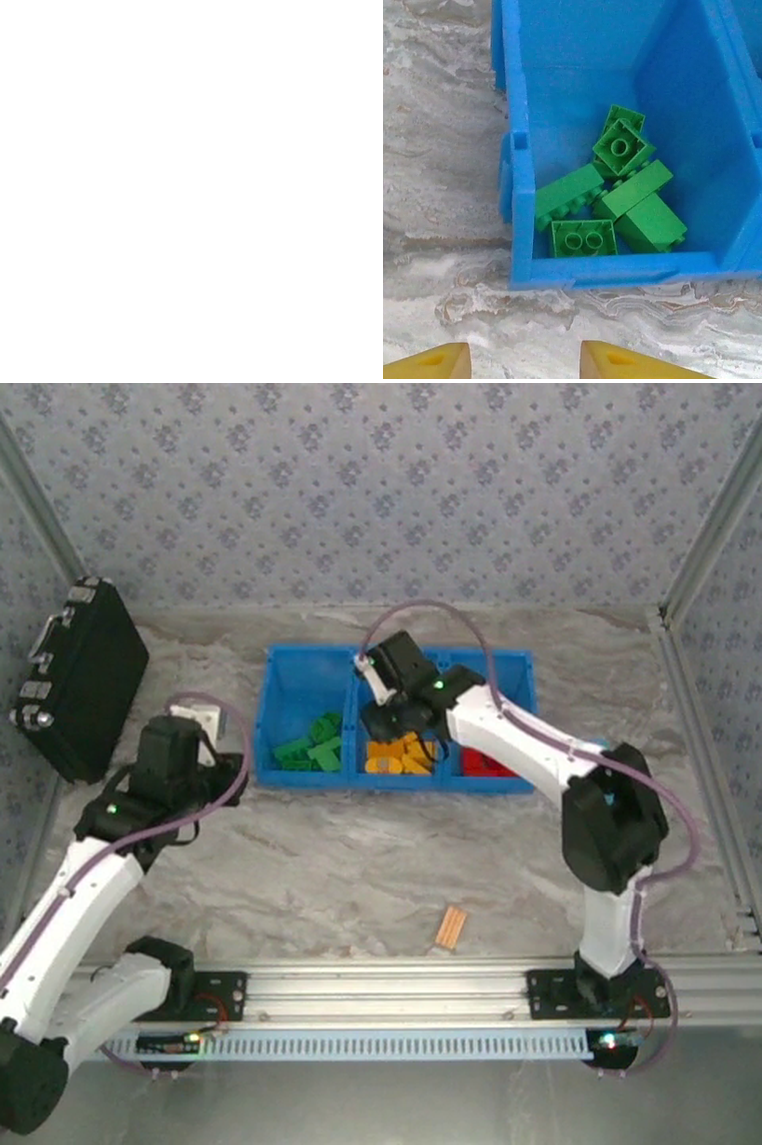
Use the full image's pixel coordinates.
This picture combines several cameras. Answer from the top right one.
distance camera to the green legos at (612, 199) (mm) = 279
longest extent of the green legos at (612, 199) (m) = 0.07
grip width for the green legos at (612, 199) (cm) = 2
